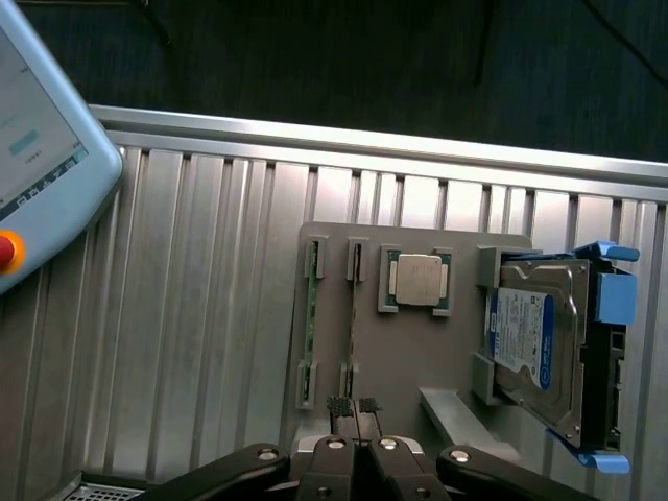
Which of the two, the spot at column 515, row 371 or the spot at column 192, row 45, is further from the camera?
Answer:
the spot at column 192, row 45
Please report the distance between the lens and the spot at column 547, row 86.
Answer:
1.24 metres
What is the distance between the camera and the spot at column 236, row 71?
Answer:
1.24 metres
The spot at column 207, row 447 is how far from the camera?
Answer:
0.37 metres
Depth ordering question: the spot at column 434, row 114 in front of the spot at column 246, row 231 relative to the camera?
Answer:
no
In the actual world, the spot at column 236, row 71 is how far from the spot at column 547, row 86?
Answer:
0.95 metres
